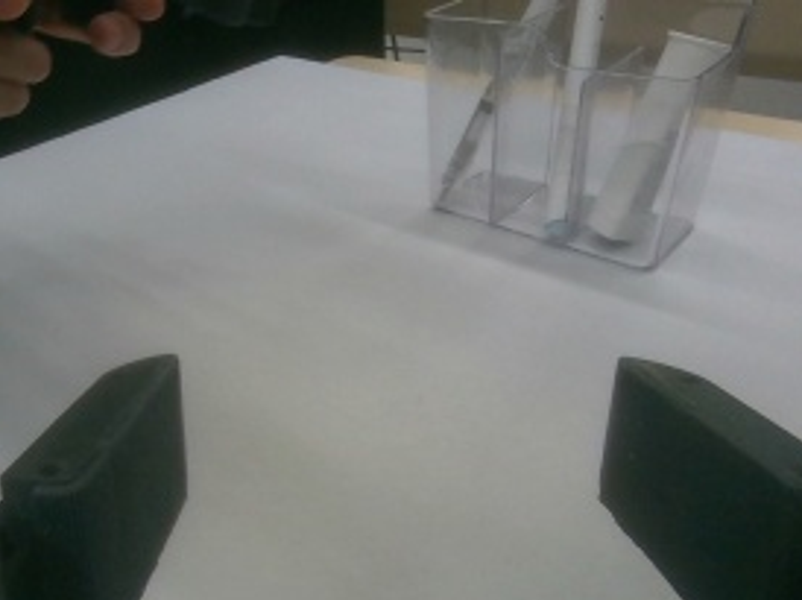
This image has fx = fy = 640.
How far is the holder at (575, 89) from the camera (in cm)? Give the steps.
Actual size ≈ 12.9 cm
Opposite edges: (431, 134), (715, 134)
Apparent size = 715 − 431 = 284 px
Distance from the camera = focal length × actual size / apparent size = 640 × 12.9 / 284 = 29.1 cm
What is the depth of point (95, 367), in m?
0.279
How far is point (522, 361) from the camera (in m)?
0.254
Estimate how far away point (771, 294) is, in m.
0.270
